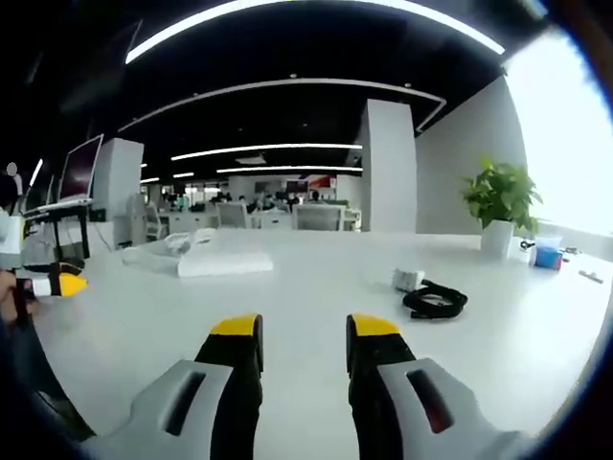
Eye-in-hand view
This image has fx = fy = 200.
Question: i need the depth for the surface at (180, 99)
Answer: Around 238.8 centimetres.

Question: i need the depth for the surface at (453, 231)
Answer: Around 205.1 centimetres.

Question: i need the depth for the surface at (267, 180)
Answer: Around 447.4 centimetres.

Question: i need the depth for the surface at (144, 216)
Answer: Around 281.1 centimetres.

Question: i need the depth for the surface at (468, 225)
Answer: Around 174.7 centimetres.

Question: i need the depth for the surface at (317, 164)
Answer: Around 436.2 centimetres.

